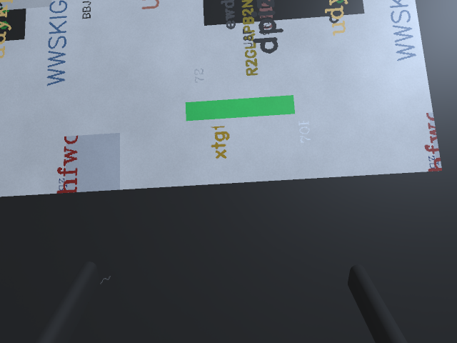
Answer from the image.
whats the distance to the sheet of paper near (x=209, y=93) from the gripper fingers
Answer in centimeters. Leave out the unit. 10.0
In gripper-forward terms, how far away is point (x=6, y=266) from the tips (centimeters)? Leave out the unit. 3.5
How far must the fingertips go to be at point (x=258, y=253) (centimeters)? Leave out the unit. 3.9
Sideways adjustment for point (x=312, y=41) (centimeters)? Leave out the unit. Positive means left. -5.0
What left-right shift would put the TCP in line with point (x=6, y=266) (centimeters)? Leave out the unit. Count left as positive. 11.5
How far up or down in the gripper frame must the TCP shift to be aligned with point (x=312, y=41) (centimeters)? Leave out the unit. Positive means down. -8.8
Would the hand remain short of point (x=312, y=41) following a 6 centimeters forward move along its axis? Yes or no? Yes
